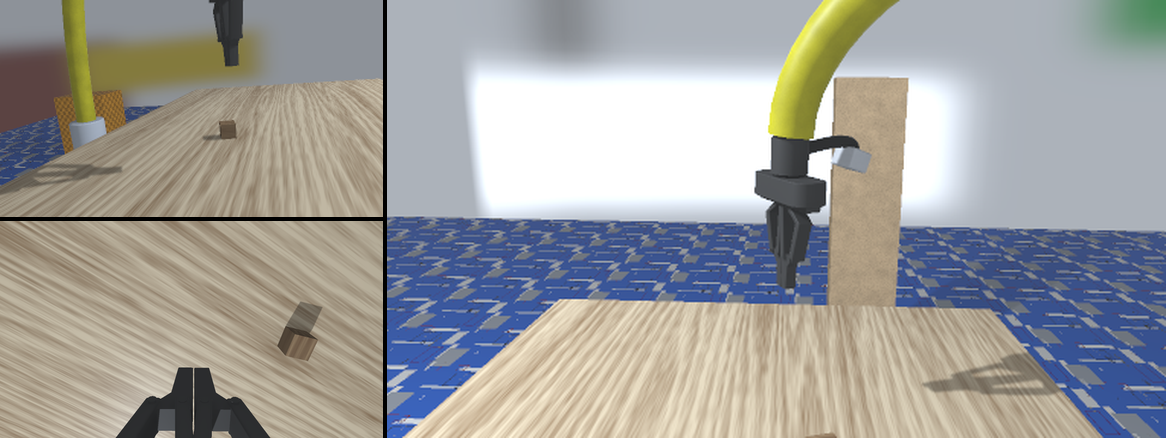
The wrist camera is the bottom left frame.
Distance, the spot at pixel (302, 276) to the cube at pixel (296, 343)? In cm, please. 8.0
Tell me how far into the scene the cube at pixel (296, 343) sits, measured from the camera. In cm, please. 25.8
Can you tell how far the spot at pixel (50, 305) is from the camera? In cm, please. 28.0
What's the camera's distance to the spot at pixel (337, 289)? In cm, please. 26.4
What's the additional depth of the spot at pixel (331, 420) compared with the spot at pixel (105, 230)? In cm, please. 8.3
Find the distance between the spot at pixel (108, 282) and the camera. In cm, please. 26.8
